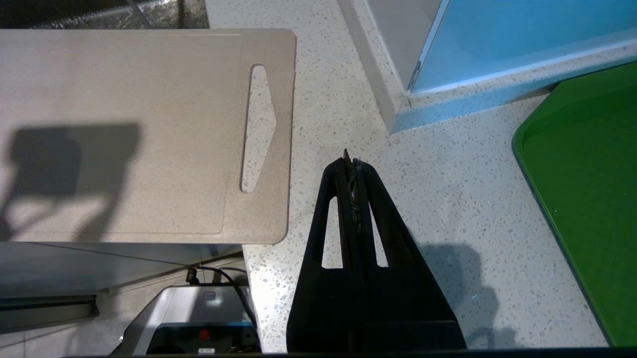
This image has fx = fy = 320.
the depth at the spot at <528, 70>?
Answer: roughly 30.9 centimeters
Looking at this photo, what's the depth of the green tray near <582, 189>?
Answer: roughly 31.3 centimeters
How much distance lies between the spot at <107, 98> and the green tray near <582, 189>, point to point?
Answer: roughly 51.2 centimeters
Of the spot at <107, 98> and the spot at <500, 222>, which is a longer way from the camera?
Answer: the spot at <107, 98>
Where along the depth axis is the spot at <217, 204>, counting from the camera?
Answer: roughly 31.5 centimeters
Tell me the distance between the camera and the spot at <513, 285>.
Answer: roughly 28.2 centimeters
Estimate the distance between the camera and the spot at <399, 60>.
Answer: roughly 29.5 centimeters
